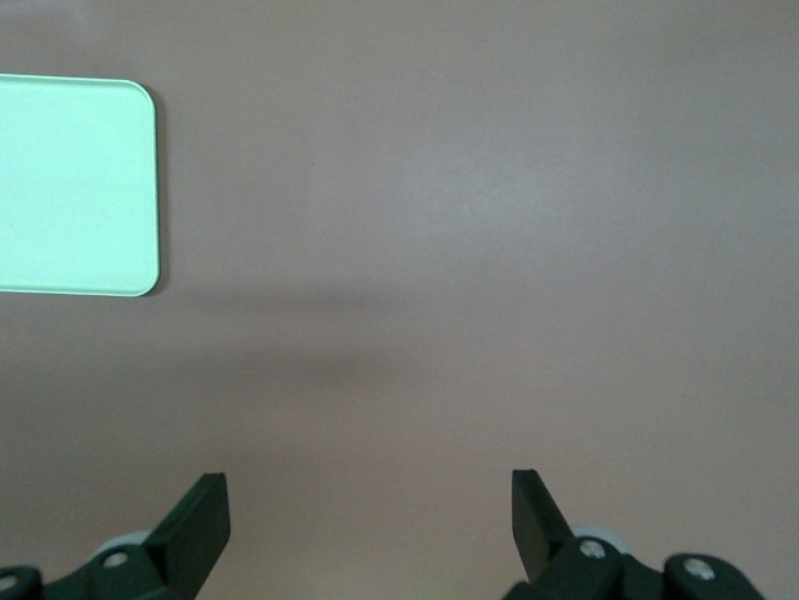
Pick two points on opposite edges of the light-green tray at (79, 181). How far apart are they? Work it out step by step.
Physical size ~ 26.5 cm
Edge pixels: (79, 79), (79, 293)
Size in pixels = 293 - 79 = 214 px
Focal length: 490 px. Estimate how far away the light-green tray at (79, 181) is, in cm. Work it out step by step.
Distance from the camera = focal length * physical size / size in pixels = 490 * 26.5 / 214 = 60.7 cm
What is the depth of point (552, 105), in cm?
59.4
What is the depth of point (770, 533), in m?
0.672
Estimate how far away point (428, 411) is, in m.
0.649
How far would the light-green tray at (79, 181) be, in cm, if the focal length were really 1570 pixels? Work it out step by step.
Distance from the camera = focal length * physical size / size in pixels = 1570 * 26.5 / 214 = 194.4 cm
